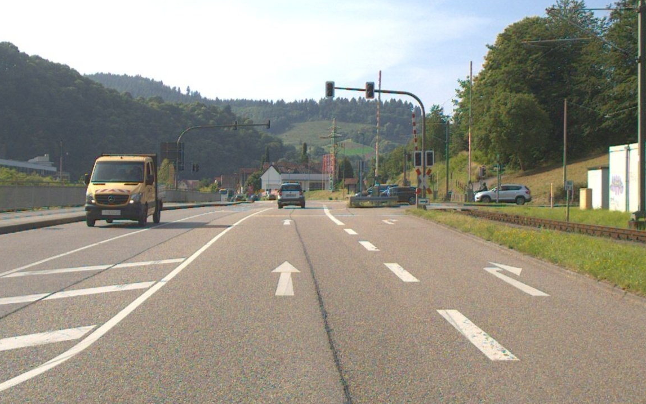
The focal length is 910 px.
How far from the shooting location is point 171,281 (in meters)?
13.2

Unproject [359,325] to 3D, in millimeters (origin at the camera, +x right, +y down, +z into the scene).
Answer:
(378, 1224, 9516)

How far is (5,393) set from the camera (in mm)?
6240

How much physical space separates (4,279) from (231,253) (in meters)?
5.91

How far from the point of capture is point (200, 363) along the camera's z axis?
294 inches

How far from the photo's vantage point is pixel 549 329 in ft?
29.9

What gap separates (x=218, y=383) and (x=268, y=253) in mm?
11758

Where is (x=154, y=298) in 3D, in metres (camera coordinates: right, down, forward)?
(-2.09, 1.13, 11.22)

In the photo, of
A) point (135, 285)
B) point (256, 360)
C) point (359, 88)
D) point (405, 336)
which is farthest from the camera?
point (359, 88)

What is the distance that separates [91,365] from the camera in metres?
7.22

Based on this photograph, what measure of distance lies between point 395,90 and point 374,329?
37454mm

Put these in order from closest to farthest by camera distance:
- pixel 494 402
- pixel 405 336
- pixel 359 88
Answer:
pixel 494 402
pixel 405 336
pixel 359 88

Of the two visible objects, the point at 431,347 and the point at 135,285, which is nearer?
the point at 431,347

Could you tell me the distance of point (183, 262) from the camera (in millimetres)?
16027

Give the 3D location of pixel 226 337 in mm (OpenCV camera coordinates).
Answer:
(-919, 1225, 8673)

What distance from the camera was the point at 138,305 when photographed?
10.7 meters

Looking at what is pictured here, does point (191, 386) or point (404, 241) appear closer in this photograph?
point (191, 386)

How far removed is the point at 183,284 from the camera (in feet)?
41.8

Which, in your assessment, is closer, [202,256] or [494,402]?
[494,402]

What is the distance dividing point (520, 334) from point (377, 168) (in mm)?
53365

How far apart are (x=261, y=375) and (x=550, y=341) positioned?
305cm

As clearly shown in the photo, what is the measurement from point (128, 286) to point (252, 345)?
471 cm

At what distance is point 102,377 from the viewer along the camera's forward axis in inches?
268
